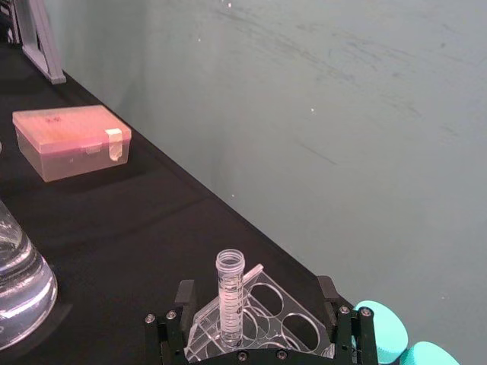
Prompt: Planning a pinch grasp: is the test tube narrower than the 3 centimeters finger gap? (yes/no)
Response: Yes

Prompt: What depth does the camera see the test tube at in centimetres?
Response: Around 19.4 centimeters

